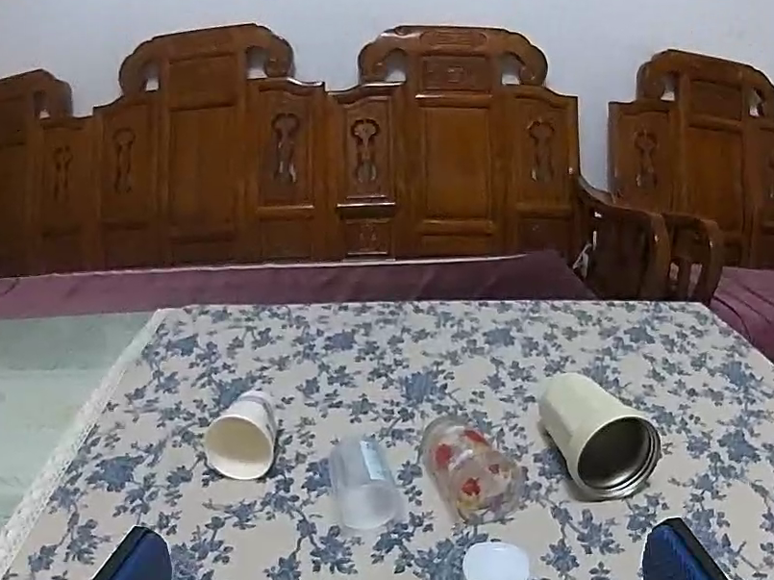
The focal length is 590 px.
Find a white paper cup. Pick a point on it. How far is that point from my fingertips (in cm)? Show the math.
Where the fingertips would meet: at (407, 516), depth ≈ 13.1 cm
White paper cup: at (241, 440), depth ≈ 55.3 cm
Ahead = object depth - fingertip depth = 55.3 - 13.1 = 42.2 cm
Right of the fingertips ≈ -16.2 cm
Down from the fingertips ≈ 4.0 cm
Total distance = √(ahead² + right² + down²) = √(42.2² + (-16.2)² + 4.0²) = 45.4 cm
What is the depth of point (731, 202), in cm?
158.1
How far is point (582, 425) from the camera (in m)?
0.524
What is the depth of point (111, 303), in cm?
130.4
